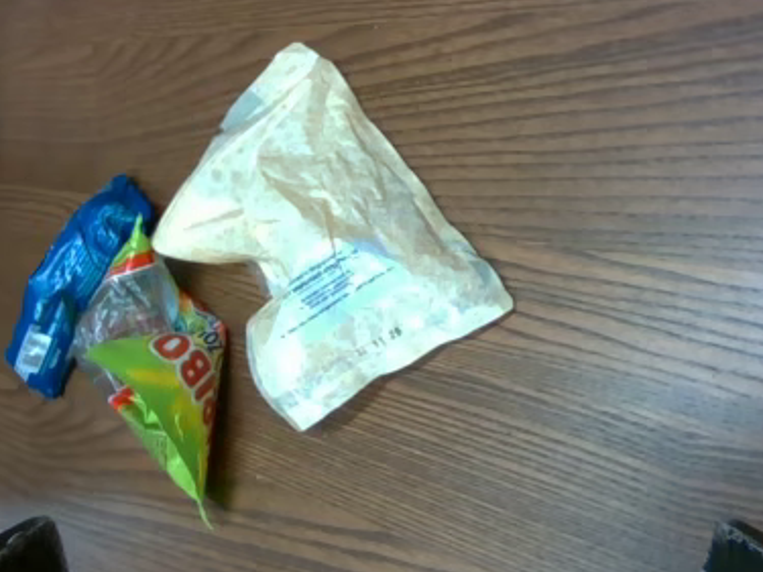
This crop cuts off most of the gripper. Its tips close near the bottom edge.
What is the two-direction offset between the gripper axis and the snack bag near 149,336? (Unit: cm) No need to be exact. Shift 14cm left and 10cm down.
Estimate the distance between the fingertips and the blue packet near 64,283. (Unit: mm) 423mm in a straight line.
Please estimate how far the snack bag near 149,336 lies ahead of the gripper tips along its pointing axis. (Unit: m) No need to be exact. Around 0.27m to go.
